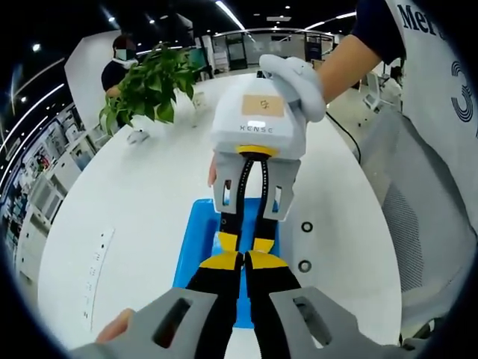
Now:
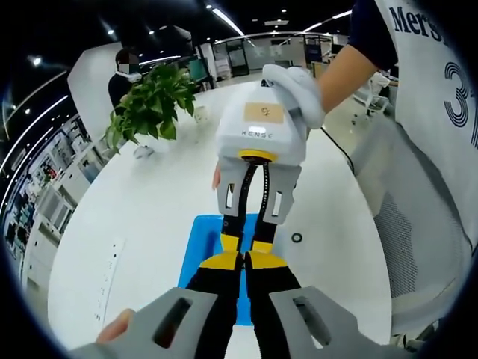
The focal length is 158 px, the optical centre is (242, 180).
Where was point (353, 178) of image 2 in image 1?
[359, 168]
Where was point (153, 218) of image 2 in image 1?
[145, 205]
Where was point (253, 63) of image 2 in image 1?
[252, 58]
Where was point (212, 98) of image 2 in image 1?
[210, 87]
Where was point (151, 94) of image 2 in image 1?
[151, 73]
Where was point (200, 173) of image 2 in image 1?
[198, 157]
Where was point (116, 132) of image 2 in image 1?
[110, 114]
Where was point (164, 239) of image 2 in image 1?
[157, 228]
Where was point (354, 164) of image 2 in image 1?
[361, 153]
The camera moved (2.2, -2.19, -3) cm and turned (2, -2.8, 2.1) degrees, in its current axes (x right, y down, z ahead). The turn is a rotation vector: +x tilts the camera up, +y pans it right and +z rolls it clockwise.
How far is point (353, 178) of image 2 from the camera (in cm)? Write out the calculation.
Same point in image 1: (359, 168)
Lens distortion: too large to triangulate
Depth by eye ≈ 31.4 cm
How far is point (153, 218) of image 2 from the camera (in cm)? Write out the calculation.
Same point in image 1: (145, 205)
Lens distortion: too large to triangulate
Depth by eye ≈ 34.6 cm
